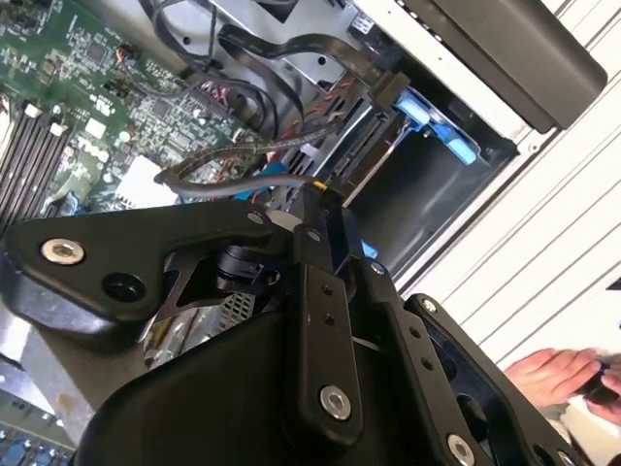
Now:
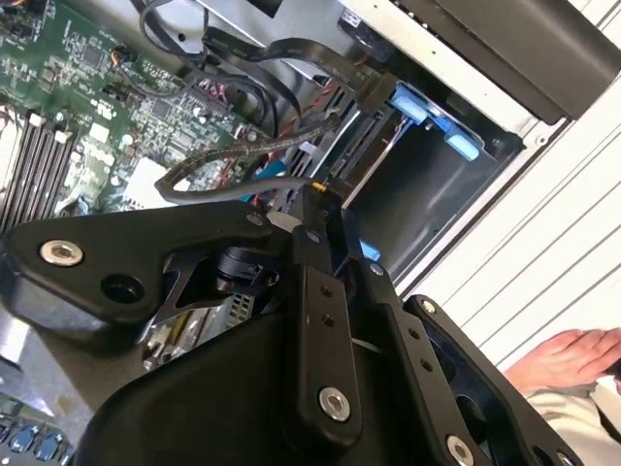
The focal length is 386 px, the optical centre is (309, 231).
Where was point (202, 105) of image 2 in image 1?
[202, 107]
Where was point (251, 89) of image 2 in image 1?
[253, 94]
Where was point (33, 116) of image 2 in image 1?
[29, 106]
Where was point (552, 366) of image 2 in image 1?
[527, 385]
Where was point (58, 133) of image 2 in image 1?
[54, 125]
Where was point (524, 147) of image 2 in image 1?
[518, 153]
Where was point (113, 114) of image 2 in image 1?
[111, 110]
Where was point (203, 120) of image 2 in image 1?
[202, 122]
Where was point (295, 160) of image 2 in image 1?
[294, 163]
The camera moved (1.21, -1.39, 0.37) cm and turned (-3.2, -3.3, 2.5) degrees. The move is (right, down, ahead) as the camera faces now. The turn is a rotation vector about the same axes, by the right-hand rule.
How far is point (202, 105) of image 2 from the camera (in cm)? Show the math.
Same point in image 1: (202, 107)
Lens distortion: small
With the camera's turn undone = (202, 107) rotated by (3.2, 3.3, -2.5) degrees = (218, 89)
Parallax in x = 218 - 202 = 16 px
Pixels from centre = 218 - 309 = -91 px
Depth = (focal length × move right - pixels from centre × move ahead) / parallax = (386 × 1.21 - (-91) × 0.37) / 16 = (467.06 - (-33.67)) / 16 = 500.73 / 16 = 31.3 cm
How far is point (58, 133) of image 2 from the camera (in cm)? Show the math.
Same point in image 1: (54, 125)
Lens distortion: small
With the camera's turn undone = (54, 125) rotated by (3.2, 3.3, -2.5) degrees = (76, 116)
Parallax in x = 76 - 58 = 18 px
Pixels from centre = 76 - 309 = -233 px
Depth = (focal length × move right - pixels from centre × move ahead) / parallax = (386 × 1.21 - (-233) × 0.37) / 18 = (467.06 - (-86.21)) / 18 = 553.27 / 18 = 30.7 cm
